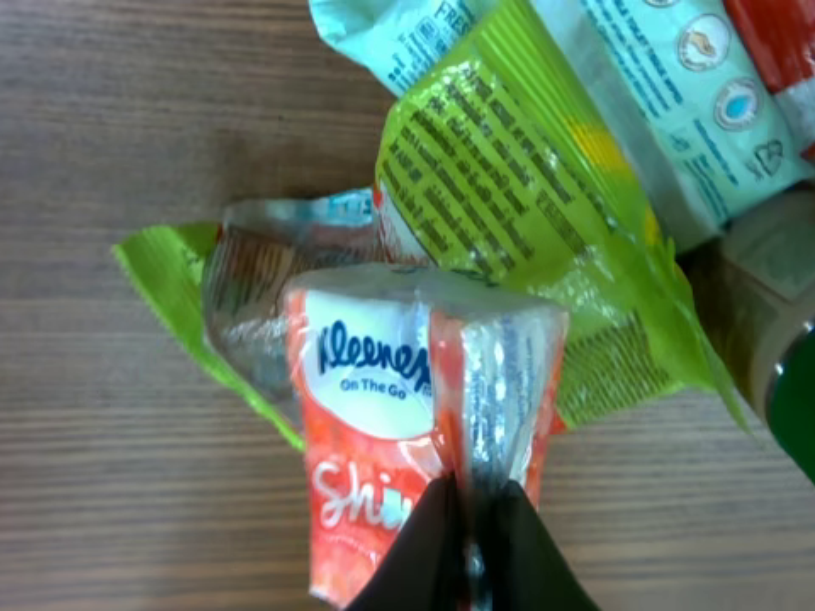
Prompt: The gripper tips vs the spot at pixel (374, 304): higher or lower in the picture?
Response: lower

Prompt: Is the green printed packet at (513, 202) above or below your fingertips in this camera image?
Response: above

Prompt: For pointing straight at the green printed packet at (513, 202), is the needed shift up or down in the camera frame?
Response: up

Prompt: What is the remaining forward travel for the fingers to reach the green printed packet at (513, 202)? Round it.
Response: 0.05m

